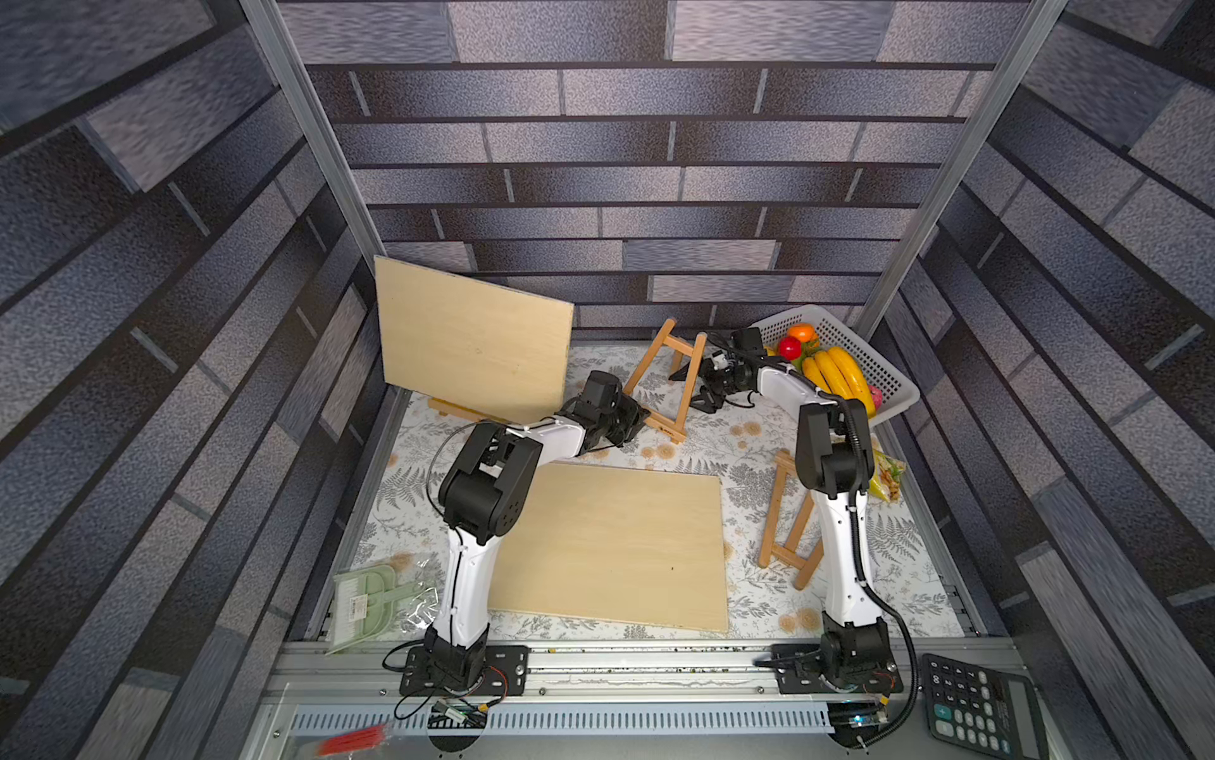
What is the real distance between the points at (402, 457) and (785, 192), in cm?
100.4
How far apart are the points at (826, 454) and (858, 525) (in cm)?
11.3
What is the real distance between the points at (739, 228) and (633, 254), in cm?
24.4
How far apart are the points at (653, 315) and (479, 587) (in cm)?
80.4
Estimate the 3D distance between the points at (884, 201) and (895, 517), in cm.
66.0
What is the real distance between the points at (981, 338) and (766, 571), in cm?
58.5
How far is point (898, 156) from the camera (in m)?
0.900
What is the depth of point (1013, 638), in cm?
78.7
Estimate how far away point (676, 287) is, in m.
1.145
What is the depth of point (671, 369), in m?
1.048
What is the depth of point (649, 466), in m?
1.006
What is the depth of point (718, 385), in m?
0.982
